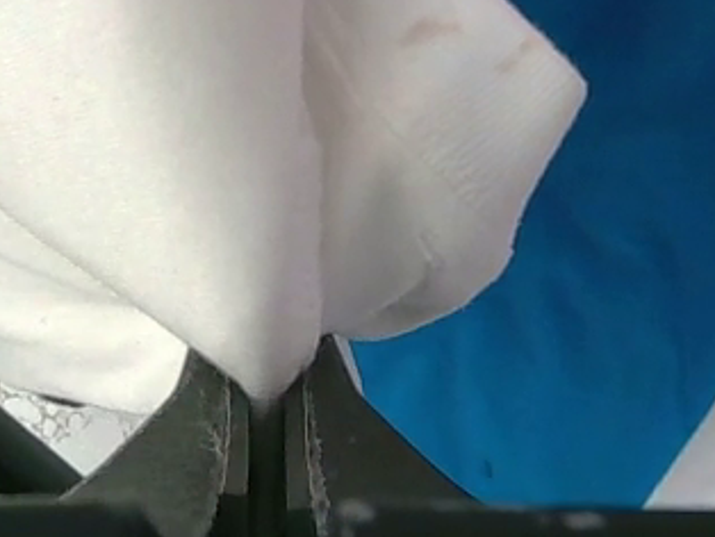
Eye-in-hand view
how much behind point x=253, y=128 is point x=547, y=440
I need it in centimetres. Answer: 15.9
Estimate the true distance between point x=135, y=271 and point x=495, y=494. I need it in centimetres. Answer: 18.2
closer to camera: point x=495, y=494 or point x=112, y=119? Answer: point x=112, y=119
